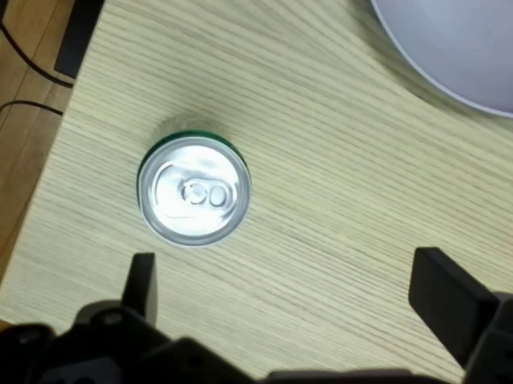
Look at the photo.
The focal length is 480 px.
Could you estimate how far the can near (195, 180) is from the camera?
22.3 cm.

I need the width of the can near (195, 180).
5.4 cm.

